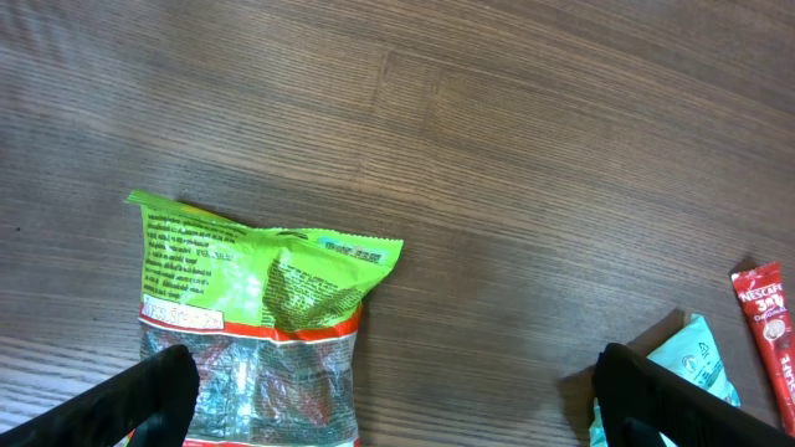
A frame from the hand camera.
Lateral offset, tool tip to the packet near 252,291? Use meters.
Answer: Left: 0.076 m
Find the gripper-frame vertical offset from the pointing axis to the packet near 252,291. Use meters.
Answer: Down: 0.052 m
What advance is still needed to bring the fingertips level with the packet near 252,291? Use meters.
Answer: 0.103 m
